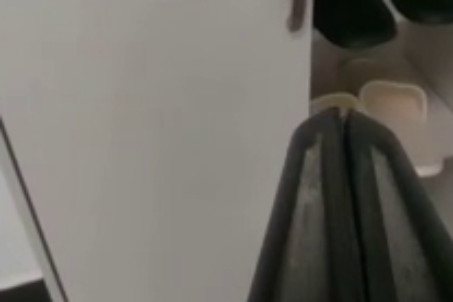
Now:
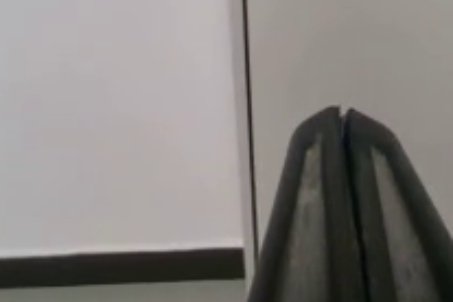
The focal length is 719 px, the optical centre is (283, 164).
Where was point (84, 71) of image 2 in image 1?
out of view
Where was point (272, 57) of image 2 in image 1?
[8, 75]
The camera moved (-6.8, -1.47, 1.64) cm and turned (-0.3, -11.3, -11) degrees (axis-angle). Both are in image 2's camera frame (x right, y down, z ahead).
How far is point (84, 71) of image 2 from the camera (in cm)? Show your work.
Match in image 1: out of view, so can't triangulate
Estimated depth: about 88.7 cm
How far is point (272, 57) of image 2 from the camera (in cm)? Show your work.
Match in image 1: (8, 75)
Lens distortion: small
With the camera's turn undone = (8, 75) rotated by (0.3, 11.3, 11) degrees = (181, 41)
Parallax in x = 181 - 272 = -91 px
Pixels from centre = 181 - 283 = -102 px
Depth = (focal length * move right - pixels from centre * move ahead) / parallax = (719 * (-6.8) - (-102) * 1.64) / (-91) = (-4889.2 - (-167.28)) / (-91) = -4721.92 / (-91) = 51.9 cm
